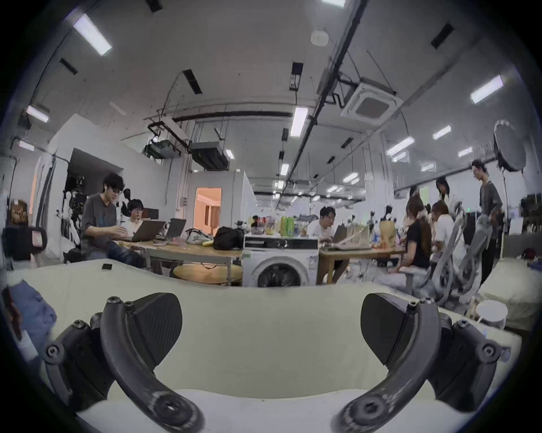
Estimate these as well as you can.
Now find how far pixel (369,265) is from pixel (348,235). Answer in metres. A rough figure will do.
3.1 metres
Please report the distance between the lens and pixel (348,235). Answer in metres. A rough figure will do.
1.4 metres
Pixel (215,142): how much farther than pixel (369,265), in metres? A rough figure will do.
1.1 metres
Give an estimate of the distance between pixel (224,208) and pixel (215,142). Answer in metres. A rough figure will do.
2.5 metres
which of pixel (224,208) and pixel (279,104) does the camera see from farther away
pixel (224,208)
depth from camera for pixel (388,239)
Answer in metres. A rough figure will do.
1.2 metres
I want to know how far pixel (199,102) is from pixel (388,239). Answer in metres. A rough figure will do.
6.0 metres
